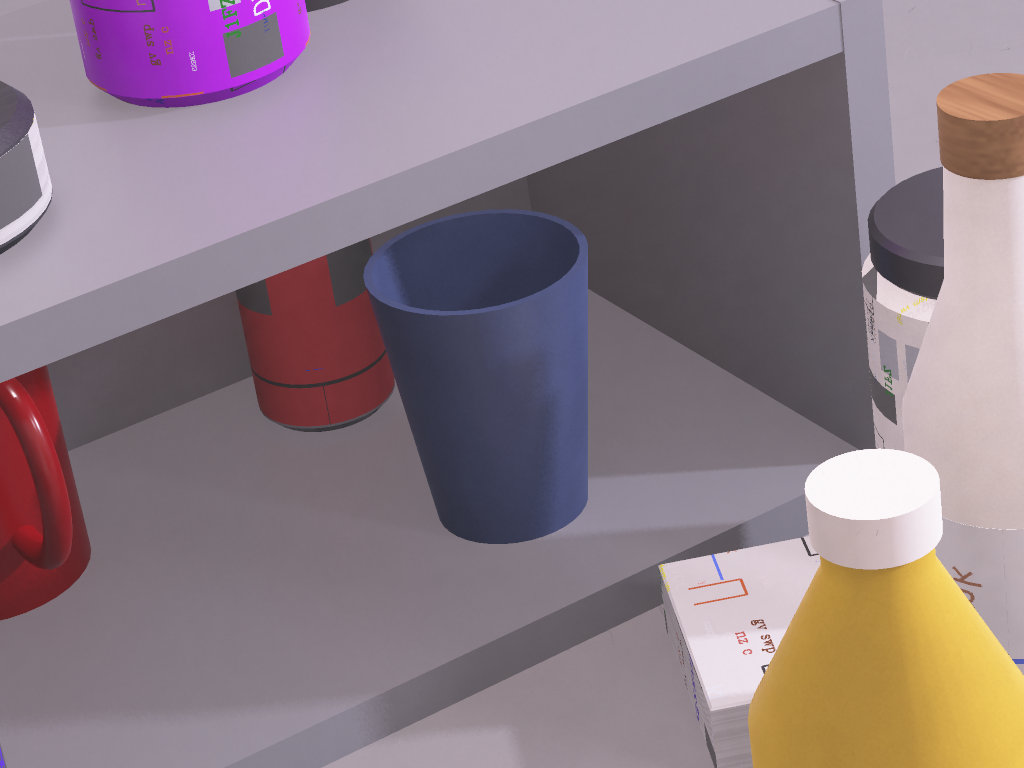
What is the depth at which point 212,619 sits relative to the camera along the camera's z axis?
38.18 inches

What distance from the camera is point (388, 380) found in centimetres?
107.8

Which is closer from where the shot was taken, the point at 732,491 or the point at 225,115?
the point at 225,115

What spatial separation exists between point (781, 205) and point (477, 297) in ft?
0.367

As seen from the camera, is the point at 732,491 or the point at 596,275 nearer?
the point at 732,491

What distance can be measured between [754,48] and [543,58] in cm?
6.8

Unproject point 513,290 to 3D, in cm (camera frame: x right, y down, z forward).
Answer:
(0.1, -3.3, 100.3)

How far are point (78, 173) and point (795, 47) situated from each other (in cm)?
23.3

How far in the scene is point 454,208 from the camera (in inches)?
44.96

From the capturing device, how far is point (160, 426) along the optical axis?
1.093 meters

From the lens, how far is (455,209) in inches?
44.98

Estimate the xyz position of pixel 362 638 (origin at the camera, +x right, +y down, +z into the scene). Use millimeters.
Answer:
(-50, 85, 948)

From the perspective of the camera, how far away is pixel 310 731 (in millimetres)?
908

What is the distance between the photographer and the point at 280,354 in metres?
1.054

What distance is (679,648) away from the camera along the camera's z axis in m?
0.926

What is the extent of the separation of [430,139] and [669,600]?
0.576 ft

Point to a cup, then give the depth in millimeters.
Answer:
(491,366), 942 millimeters

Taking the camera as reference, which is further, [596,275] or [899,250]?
[596,275]
